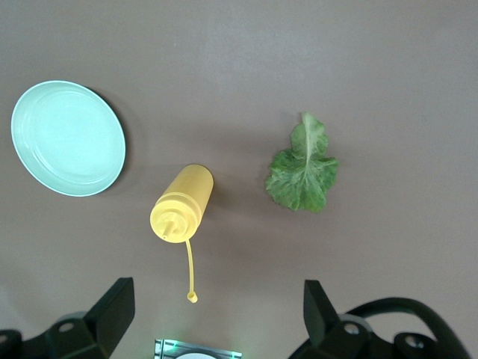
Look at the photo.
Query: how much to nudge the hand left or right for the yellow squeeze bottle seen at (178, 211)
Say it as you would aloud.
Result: sixty-five millimetres to the left
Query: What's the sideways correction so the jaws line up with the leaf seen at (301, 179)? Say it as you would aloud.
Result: one hundred seventeen millimetres to the right
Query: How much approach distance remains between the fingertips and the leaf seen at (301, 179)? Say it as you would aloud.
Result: three hundred thirty-one millimetres
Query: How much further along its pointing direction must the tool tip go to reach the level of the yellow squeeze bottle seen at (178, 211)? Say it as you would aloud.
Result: one hundred ninety-nine millimetres
